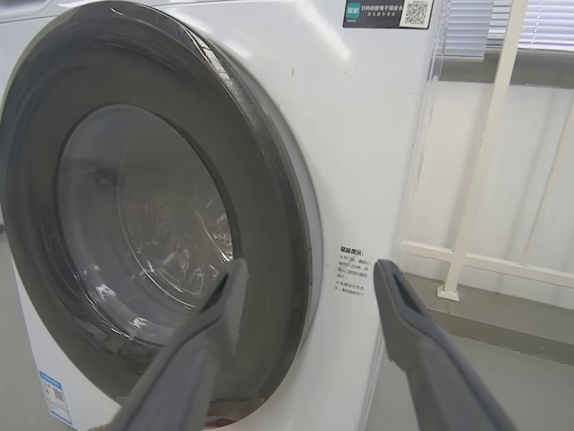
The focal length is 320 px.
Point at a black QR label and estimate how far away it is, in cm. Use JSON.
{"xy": [389, 10], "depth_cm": 24.4}
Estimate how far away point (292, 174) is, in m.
0.272
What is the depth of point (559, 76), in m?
1.020
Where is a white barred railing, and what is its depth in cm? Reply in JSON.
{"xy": [537, 177], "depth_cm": 112.6}
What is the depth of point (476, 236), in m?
1.249
